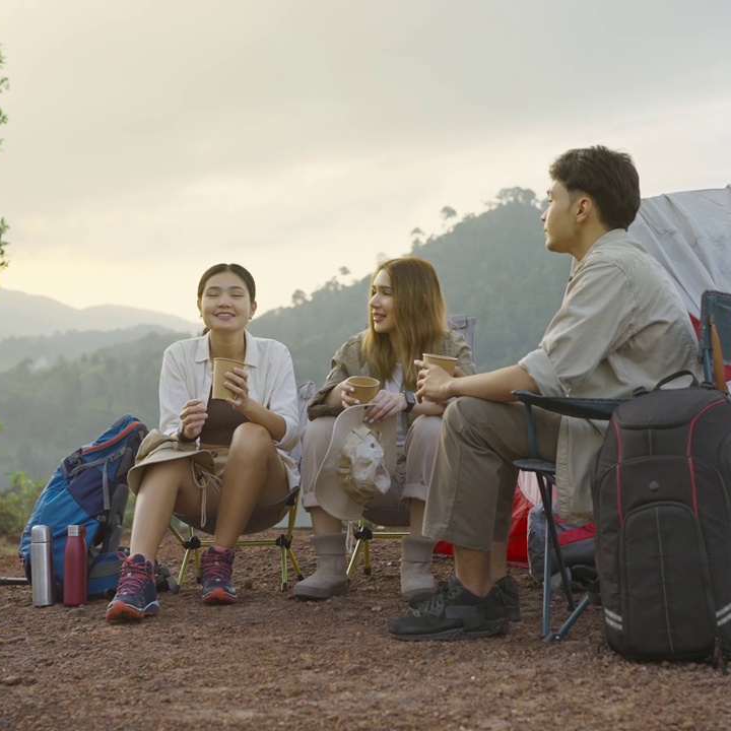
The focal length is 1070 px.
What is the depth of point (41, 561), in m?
3.88
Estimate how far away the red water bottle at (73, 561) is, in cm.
385.9
